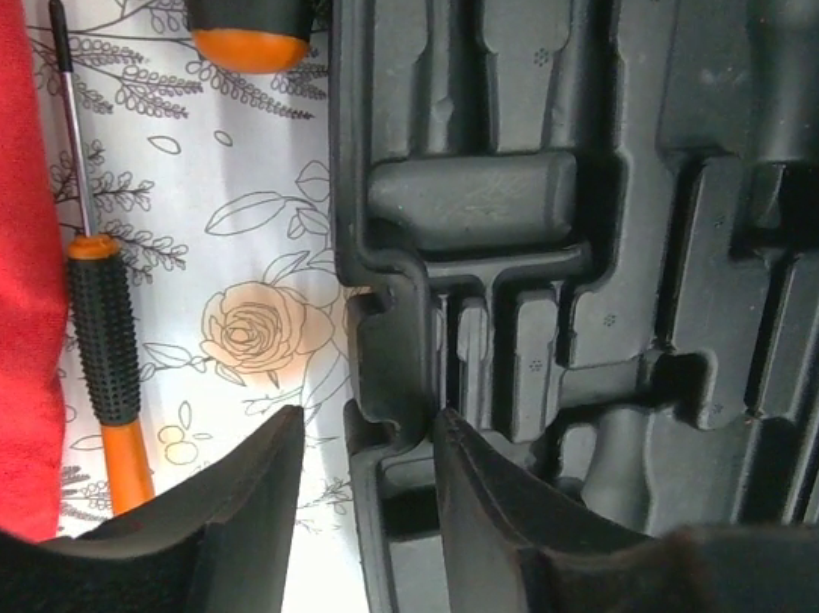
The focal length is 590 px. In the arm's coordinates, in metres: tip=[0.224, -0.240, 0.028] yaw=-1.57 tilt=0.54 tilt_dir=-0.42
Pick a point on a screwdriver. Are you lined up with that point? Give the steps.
Screwdriver: pixel (95, 266)
Spot straight below the gripper: (365, 419)
Offset right in the picture ≈ -0.058 m
Offset up in the picture ≈ 0.041 m
Picture right, in the arm's axes = (cos(yaw), sin(yaw)) = (cos(-1.57), sin(-1.57)) = (0.001, -1.000)
Picture up, in the arm's axes = (-sin(yaw), cos(yaw)) = (1.000, 0.001)
Move = offset right × picture right + offset up × picture up = -0.058 × (0.001, -1.000) + 0.041 × (1.000, 0.001) = (0.041, 0.058) m
New position = tip + move = (0.224, -0.240) + (0.041, 0.058) = (0.265, -0.182) m
Length of the move = √(0.041² + 0.058²) = 0.071 m
Lined up (within 0.02 m)? 0.071 ≥ 0.02, so no
